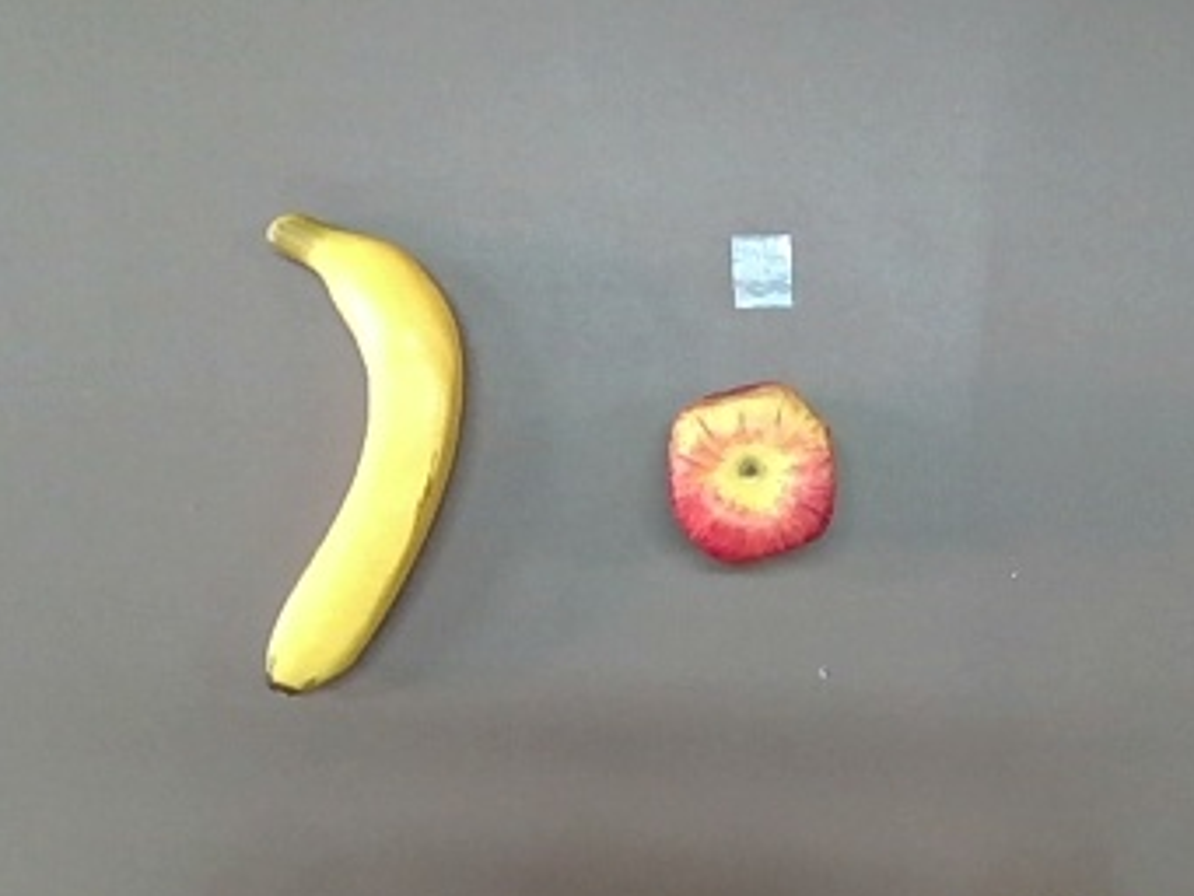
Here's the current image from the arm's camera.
Can you estimate how wide the apple at (747, 446) actually is?
Answer:
I'd put it at 61 millimeters.
Please report the distance between the lens and the small pale tag.
Answer:
558 millimeters, roughly.
Can you estimate how far the banana at (397, 320) is from the small pale tag at (758, 253)?
Answer:
Close to 147 millimeters.
